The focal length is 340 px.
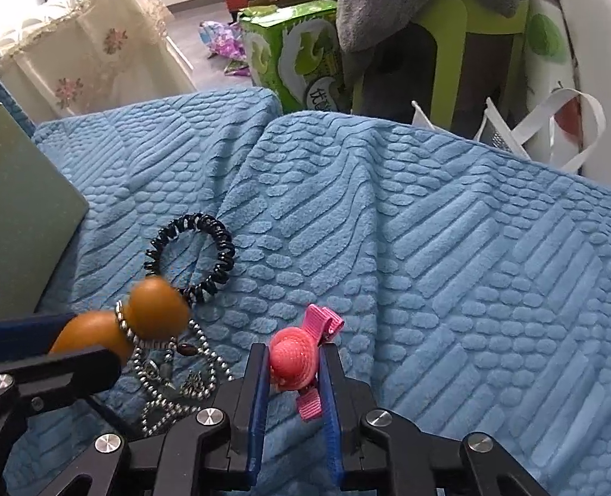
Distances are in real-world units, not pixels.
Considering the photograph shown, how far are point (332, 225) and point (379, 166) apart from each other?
0.170 ft

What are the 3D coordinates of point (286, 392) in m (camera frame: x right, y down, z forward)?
(-0.008, 0.062, 0.134)

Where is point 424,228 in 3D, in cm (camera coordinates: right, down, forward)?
(6.4, -1.1, 17.1)

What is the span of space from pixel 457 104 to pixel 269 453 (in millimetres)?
543

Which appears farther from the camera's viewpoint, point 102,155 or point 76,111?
point 76,111

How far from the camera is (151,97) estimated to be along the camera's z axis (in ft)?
2.021

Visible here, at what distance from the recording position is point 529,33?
388 millimetres

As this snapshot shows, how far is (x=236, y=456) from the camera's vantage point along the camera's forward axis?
0.215 feet

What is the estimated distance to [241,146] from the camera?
21.2 cm

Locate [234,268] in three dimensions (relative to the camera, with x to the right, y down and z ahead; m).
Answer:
(-0.035, 0.010, 0.165)

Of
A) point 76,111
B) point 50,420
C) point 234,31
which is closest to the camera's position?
point 50,420

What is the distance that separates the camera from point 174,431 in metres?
0.067

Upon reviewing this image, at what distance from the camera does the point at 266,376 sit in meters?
0.099

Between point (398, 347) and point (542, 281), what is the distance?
93 millimetres

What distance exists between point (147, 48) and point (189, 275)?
0.627 metres

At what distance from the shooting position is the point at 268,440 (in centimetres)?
12.4

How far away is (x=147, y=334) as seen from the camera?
0.117 metres

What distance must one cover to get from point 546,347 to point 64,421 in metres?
0.260

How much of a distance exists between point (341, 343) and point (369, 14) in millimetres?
457

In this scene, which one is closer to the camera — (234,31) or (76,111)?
(76,111)

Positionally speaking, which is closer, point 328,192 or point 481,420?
point 481,420

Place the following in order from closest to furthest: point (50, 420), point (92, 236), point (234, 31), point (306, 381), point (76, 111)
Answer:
point (306, 381)
point (50, 420)
point (92, 236)
point (76, 111)
point (234, 31)

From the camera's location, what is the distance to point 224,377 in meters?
0.137
